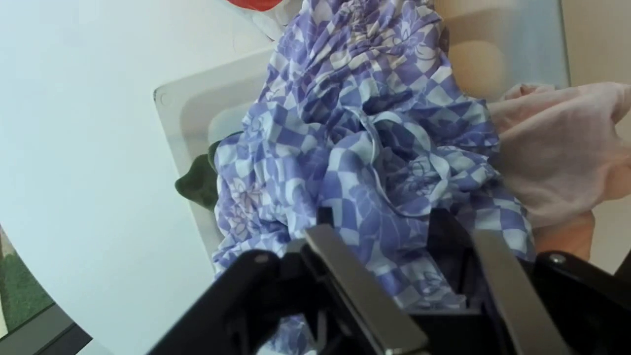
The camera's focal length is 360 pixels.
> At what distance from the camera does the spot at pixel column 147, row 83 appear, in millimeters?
499 mm.
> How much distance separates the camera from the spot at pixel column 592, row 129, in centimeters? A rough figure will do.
26 cm.
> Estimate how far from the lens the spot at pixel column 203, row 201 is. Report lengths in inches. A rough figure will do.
13 in.
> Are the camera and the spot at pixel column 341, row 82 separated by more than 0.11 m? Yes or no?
Yes.
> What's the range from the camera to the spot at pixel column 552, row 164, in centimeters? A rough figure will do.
28 cm.
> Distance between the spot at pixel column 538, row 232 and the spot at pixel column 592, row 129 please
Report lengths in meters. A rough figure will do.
0.09 m.
